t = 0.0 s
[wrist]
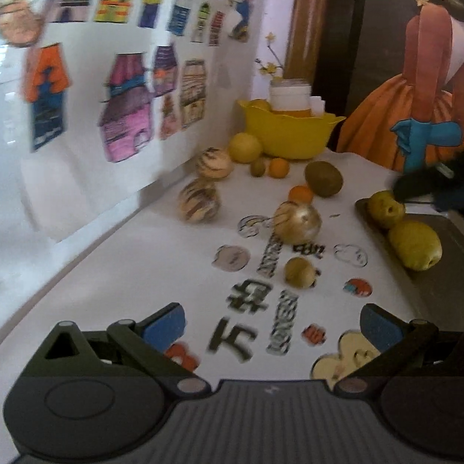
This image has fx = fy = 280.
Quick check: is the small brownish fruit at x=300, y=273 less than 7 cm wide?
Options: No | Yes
Yes
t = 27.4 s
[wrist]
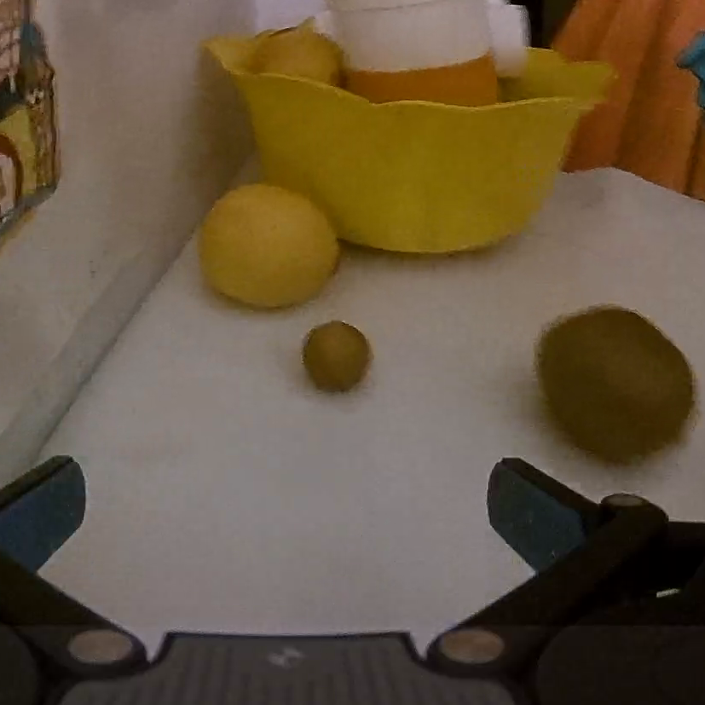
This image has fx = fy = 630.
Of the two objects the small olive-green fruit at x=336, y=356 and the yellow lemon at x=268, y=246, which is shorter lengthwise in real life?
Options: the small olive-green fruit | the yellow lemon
the small olive-green fruit
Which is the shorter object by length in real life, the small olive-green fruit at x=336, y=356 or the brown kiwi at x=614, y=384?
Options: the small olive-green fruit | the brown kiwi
the small olive-green fruit
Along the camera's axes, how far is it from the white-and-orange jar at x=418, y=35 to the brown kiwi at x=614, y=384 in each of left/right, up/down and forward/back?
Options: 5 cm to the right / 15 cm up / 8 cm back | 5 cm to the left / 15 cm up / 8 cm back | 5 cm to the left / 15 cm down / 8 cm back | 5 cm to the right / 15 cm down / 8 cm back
5 cm to the right / 15 cm down / 8 cm back
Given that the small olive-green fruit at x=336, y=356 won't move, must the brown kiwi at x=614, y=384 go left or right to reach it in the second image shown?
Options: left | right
left
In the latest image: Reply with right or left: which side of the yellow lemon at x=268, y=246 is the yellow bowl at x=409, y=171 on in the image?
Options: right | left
right
